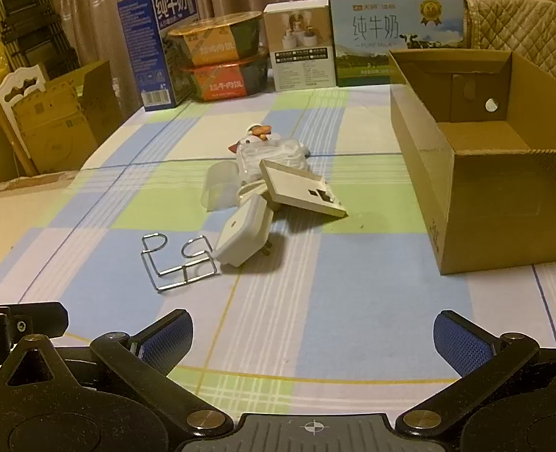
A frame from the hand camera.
Is the distance from the camera to the tilted beige switch plate at (302, 193) greater than the distance to the open cardboard box at (526, 199)?
Answer: Yes.
From the camera, how far is the spot at (13, 67) (metres)?
Answer: 1.340 m.
Less than 3 m between the lens and the spot at (23, 76)?
Answer: Yes.
What's the distance from my viewpoint to the spot at (338, 15) (metres)?
Answer: 0.616 m.
Checking: how far is the open cardboard box at (526, 199) from the tilted beige switch plate at (302, 193) (metres)?
Answer: 0.237 m.
Taking 0.04 m as the threshold, is the spot at (546, 365) beyond it from the camera?
Answer: Yes.
